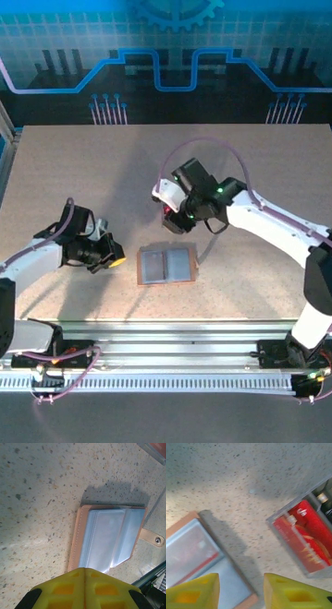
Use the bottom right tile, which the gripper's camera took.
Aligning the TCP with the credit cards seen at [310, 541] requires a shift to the right.
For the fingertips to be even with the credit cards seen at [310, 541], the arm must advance 9.2 centimetres.
